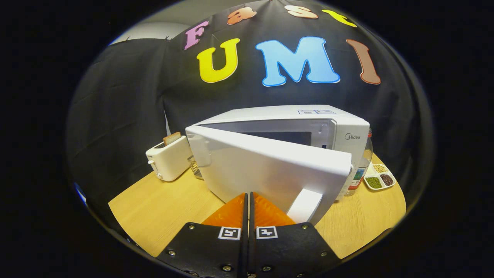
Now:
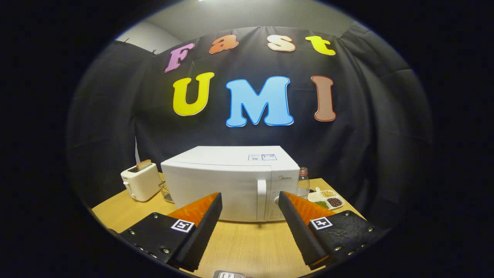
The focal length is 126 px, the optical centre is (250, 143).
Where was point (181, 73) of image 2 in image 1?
[203, 46]
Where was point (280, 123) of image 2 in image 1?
[325, 81]
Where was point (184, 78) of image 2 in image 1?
[207, 49]
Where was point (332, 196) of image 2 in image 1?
[384, 172]
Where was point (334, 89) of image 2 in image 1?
[371, 54]
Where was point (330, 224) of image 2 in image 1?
on the gripper
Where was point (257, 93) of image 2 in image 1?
[293, 51]
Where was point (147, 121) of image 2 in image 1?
[174, 97]
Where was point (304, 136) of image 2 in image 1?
[353, 98]
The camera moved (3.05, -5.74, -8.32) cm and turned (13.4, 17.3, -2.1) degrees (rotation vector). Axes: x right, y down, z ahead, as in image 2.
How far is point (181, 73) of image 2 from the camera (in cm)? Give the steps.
Same point in image 1: (203, 46)
Lens distortion: too large to triangulate
Depth by eye ≈ 66.5 cm
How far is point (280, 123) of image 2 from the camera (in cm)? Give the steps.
Same point in image 1: (325, 81)
Lens distortion: too large to triangulate
Depth by eye ≈ 61.0 cm
